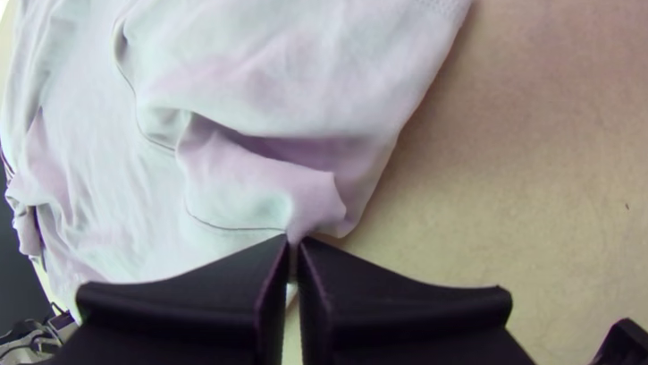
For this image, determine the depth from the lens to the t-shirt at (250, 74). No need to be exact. 10 cm
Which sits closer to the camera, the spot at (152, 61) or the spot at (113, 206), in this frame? The spot at (152, 61)
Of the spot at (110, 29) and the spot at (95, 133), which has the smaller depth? The spot at (110, 29)
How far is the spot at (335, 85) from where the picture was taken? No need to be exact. 10 cm
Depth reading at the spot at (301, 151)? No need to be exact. 11 cm
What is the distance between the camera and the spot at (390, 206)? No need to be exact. 12 cm
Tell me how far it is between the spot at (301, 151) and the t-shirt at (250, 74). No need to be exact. 3 cm
